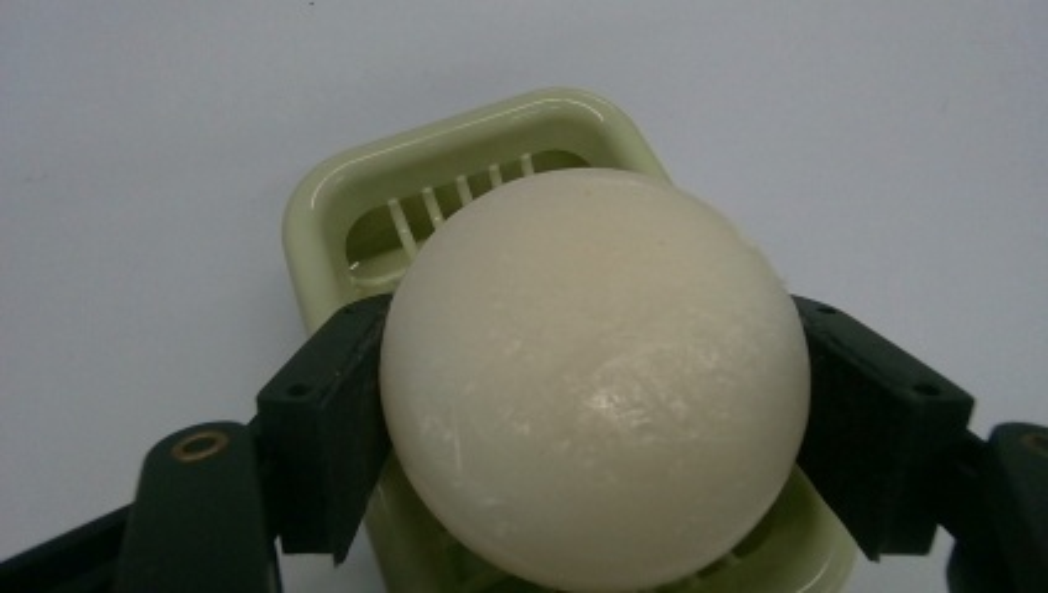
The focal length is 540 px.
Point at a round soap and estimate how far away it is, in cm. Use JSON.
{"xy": [594, 352], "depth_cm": 6.8}
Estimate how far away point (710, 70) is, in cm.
17.6
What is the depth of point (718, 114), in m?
0.169
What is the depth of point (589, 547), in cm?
6.5
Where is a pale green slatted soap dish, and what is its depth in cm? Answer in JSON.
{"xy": [379, 193], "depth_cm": 12.6}
